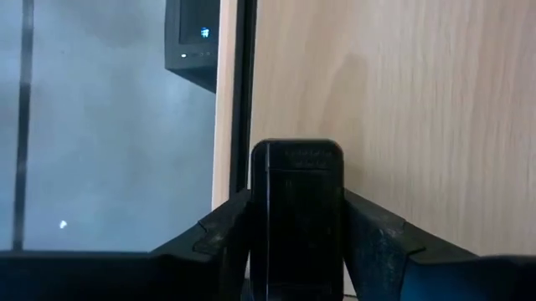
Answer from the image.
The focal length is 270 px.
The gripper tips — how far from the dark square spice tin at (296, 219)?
Around 0.025 metres.

